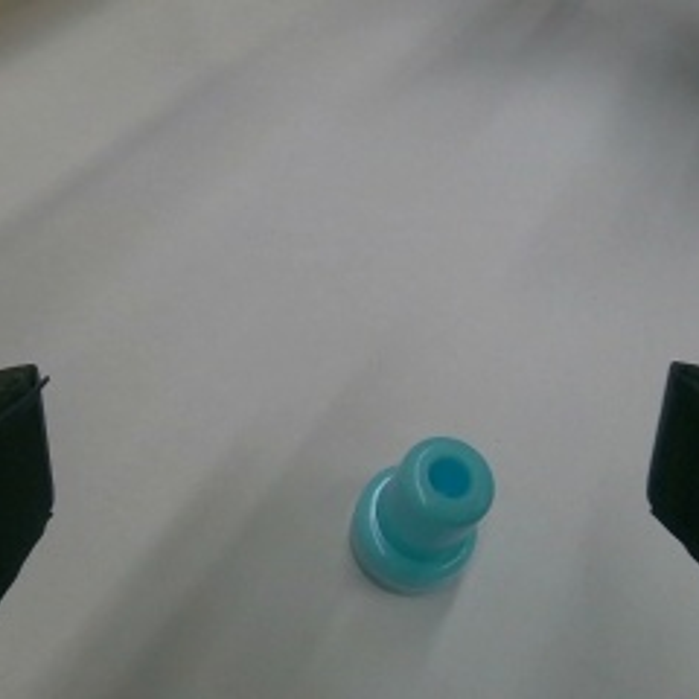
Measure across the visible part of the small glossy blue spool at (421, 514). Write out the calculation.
Real size: about 2.5 cm
Endpoints: (365, 492), (476, 536)
Size in the image = sqrt((476 - 365)^2 + (536 - 492)^2) = 119 px
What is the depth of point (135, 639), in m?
0.130
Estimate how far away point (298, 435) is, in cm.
15.9
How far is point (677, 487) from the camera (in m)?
0.087
